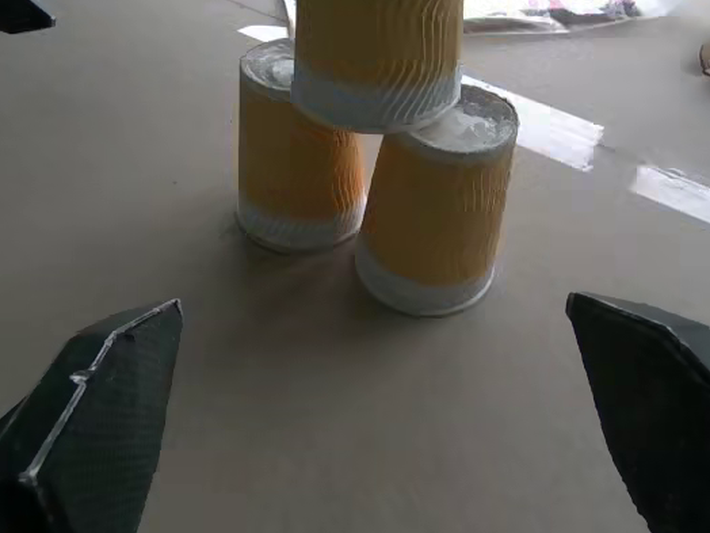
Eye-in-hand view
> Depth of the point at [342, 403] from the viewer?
I'd estimate 8.9 inches.
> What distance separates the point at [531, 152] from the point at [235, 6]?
Close to 11.7 inches.
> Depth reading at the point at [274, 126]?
The depth is 9.3 inches.
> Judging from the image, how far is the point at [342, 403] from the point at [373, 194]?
Somewhere around 3.8 inches.
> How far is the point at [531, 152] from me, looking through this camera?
I'd estimate 13.6 inches.
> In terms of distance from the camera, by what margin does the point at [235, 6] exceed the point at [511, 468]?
The point at [235, 6] is farther by 10.0 inches.
